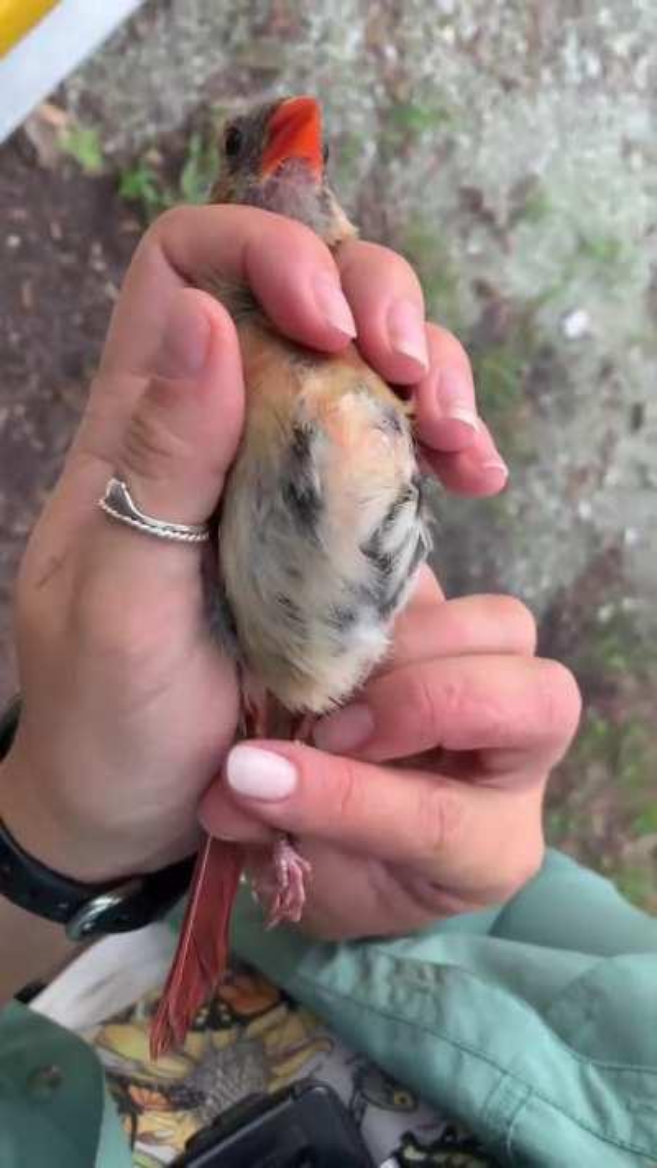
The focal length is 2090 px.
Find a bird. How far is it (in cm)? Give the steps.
Pixel: (296, 529)
Endpoints: (178, 1042), (316, 102)
Apparent size = sqrt((316 - 178)^2 + (1042 - 102)^2) = 950 px
Physical size: about 18.2 cm
Depth = focal length * physical size / apparent size = 2090 * 18.2 / 950 = 40.0 cm
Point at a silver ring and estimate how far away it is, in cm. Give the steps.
Pixel: (147, 523)
Endpoints: (102, 496), (204, 542)
Apparent size = sqrt((204 - 102)^2 + (542 - 496)^2) = 112 px
Physical size: about 2.1 cm
Depth = focal length * physical size / apparent size = 2090 * 2.1 / 112 = 39.2 cm
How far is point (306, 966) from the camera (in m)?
0.49
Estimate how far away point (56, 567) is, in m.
0.43
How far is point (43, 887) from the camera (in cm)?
46.5
